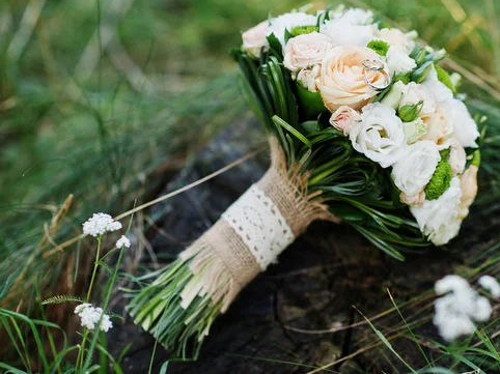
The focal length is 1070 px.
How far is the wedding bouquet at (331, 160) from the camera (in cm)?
86.4
